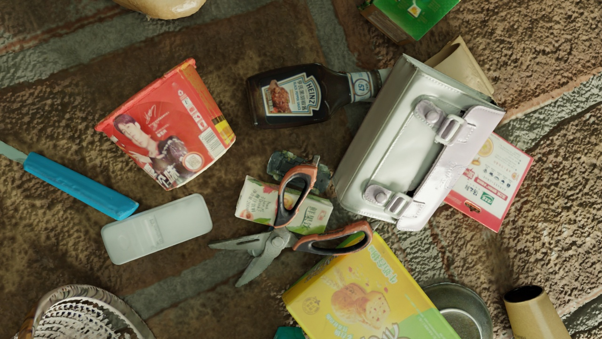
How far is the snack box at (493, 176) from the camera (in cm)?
64.4
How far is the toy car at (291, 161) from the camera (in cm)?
59.3
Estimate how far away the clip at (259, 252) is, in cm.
59.8
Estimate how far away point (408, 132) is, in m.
0.509
